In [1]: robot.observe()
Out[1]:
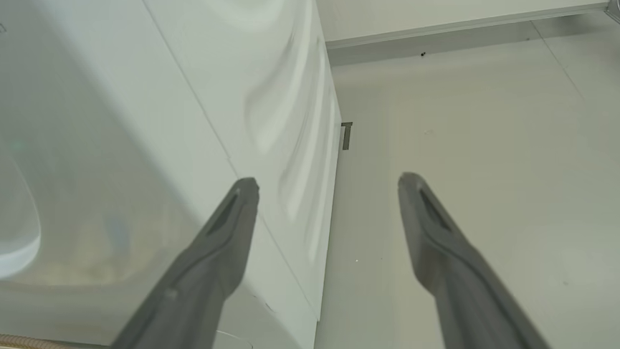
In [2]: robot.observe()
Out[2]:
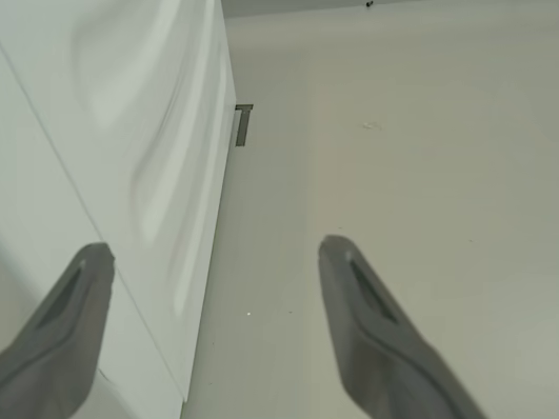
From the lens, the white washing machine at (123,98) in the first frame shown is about 15.6 centimetres away.
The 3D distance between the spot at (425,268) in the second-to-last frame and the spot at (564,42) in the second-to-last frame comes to 86.0 centimetres.
